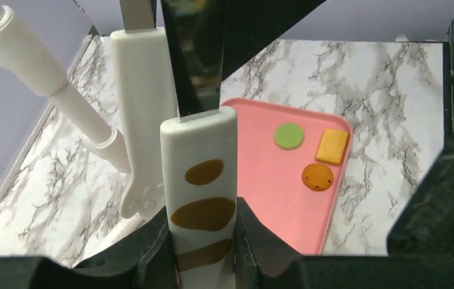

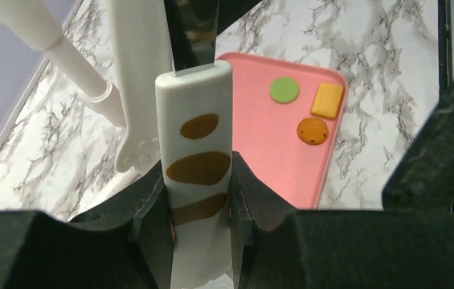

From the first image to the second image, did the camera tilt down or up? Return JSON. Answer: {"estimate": "down"}
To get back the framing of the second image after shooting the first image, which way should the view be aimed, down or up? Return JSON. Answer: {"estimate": "down"}
